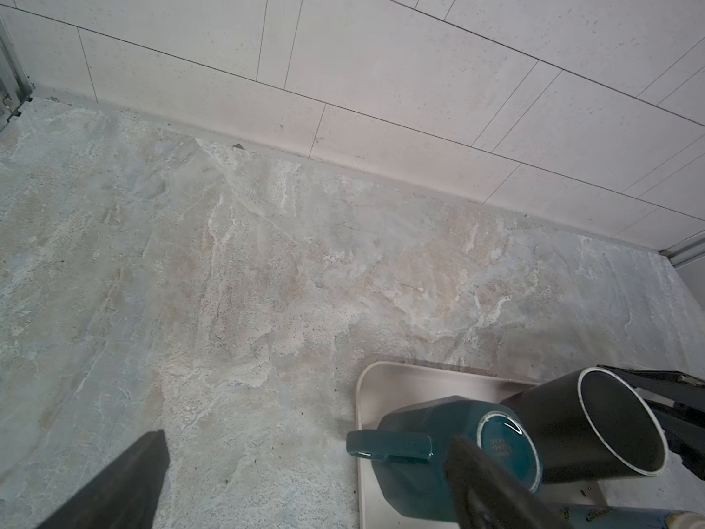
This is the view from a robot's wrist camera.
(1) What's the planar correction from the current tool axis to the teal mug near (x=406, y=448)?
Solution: right 7.5 centimetres and down 12.4 centimetres
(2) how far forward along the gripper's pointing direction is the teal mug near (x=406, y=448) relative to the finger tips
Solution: about 8.5 centimetres
